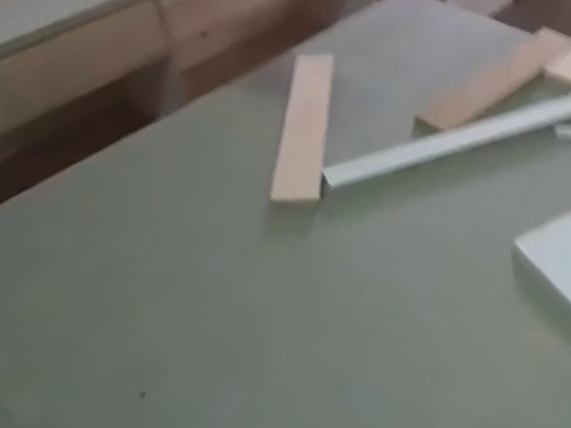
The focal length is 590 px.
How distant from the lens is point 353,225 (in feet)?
3.257

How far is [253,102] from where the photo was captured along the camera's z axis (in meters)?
1.485

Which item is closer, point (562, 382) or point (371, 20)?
point (562, 382)

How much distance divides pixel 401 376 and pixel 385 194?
1.218 feet

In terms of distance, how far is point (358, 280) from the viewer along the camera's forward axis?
3.261 feet

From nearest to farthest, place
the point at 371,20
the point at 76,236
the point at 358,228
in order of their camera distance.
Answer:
1. the point at 358,228
2. the point at 371,20
3. the point at 76,236

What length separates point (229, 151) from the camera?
1520mm

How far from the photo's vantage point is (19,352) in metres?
1.506

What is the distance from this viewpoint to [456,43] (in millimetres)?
1356

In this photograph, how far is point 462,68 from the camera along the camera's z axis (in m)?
1.364

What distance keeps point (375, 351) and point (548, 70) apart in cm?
78.6

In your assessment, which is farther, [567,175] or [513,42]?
[513,42]

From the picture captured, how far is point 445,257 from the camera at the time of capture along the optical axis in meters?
0.981

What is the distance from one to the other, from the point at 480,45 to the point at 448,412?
3.136ft

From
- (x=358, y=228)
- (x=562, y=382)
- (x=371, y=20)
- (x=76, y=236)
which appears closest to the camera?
(x=562, y=382)

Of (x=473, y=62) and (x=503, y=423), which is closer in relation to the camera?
(x=503, y=423)

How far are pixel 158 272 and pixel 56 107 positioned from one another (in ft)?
2.573

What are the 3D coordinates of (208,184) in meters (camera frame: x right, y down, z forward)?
(-0.178, -0.078, 1.547)

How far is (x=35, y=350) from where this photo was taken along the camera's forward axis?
1.525 m

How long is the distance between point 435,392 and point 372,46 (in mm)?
843

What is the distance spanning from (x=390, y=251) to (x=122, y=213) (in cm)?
73.2

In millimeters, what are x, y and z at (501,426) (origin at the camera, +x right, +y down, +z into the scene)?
(269, 263, 709)

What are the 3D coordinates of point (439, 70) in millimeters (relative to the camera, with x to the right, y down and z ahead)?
(369, -344, 1359)
